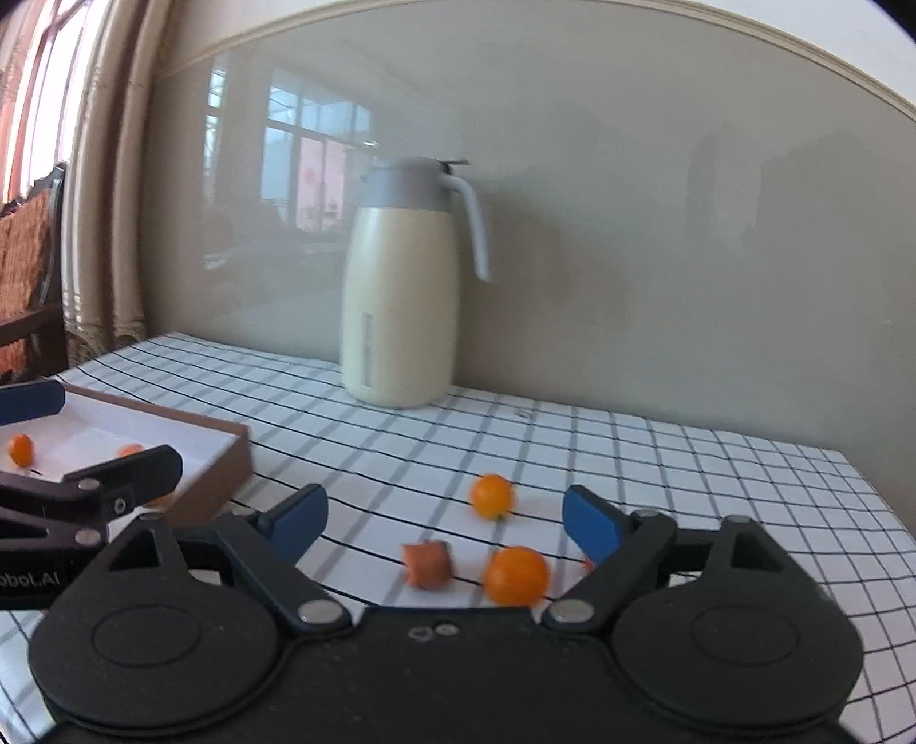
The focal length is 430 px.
With the gripper opened to 20 millimetres, will the small orange fruit at (491, 495) fit between the fingers?
=> No
Depth to the grey lid at (406, 187), please. (in millimetres) A rough figure will do. Write numbers in words.
=> Three hundred ninety-nine millimetres
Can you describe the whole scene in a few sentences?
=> A table covered in a white cloth with a dark grid pattern stands against a glossy greyish wall that reflects a window. On it are a tall cream jug with a grey top, a few small round orange items, a reddish-brown block and a white box with a brown rim. Black gripper parts fill the foreground, and a curtain and part of a chair are visible on the left.
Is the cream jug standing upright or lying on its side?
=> Standing upright
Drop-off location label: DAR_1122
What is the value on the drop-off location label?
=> DAR_1122
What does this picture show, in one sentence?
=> A black gripper with blue-padded fingers faces small orange objects and a reddish-brown block on a white checked tabletop, with a cream jug standing behind them.
